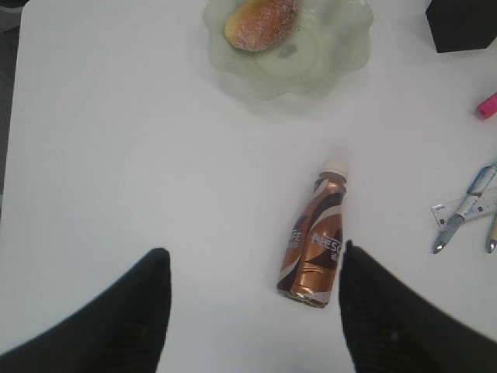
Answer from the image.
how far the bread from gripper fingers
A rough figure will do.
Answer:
431 mm
